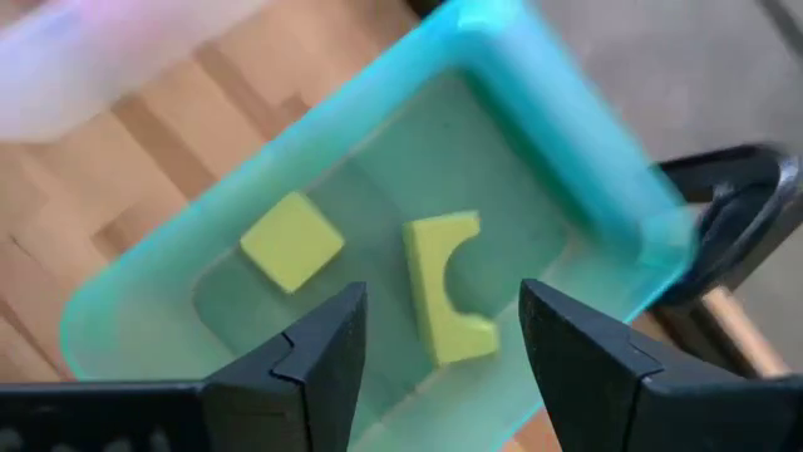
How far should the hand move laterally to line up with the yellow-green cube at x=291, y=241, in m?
Just about 0.057 m to the left.

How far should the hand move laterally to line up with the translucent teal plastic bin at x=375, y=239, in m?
Just about 0.027 m to the left.

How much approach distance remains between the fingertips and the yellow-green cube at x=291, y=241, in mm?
Approx. 53 mm.

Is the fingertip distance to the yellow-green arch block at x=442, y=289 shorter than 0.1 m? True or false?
true

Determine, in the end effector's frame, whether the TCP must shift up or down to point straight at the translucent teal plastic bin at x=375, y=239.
Go down.

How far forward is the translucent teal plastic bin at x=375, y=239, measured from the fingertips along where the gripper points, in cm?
9.0 cm more.

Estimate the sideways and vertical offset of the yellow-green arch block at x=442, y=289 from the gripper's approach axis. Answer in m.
The gripper should go 0.003 m to the right and 0.030 m down.

